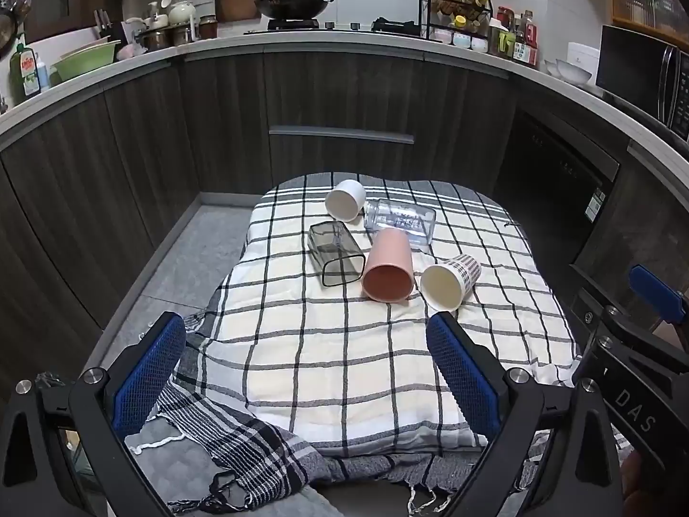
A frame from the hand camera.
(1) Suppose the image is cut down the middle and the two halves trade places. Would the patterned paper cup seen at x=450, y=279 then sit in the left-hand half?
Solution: yes
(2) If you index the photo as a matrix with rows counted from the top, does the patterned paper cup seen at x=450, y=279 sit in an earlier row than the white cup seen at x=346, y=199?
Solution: no
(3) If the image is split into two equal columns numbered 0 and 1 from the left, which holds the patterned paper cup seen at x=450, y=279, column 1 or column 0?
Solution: column 1
